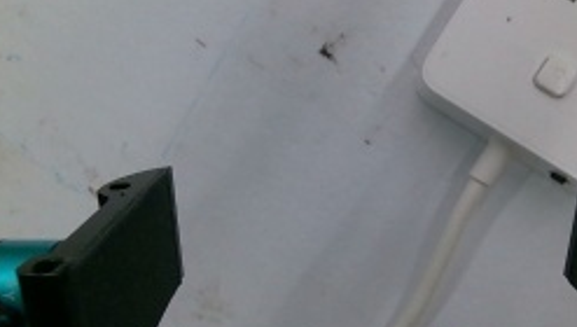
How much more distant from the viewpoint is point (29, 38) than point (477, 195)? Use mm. 62 mm
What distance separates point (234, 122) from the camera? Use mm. 231 mm
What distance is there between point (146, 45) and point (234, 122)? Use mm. 56 mm
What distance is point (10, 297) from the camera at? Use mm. 78 mm
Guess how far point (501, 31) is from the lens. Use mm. 179 mm
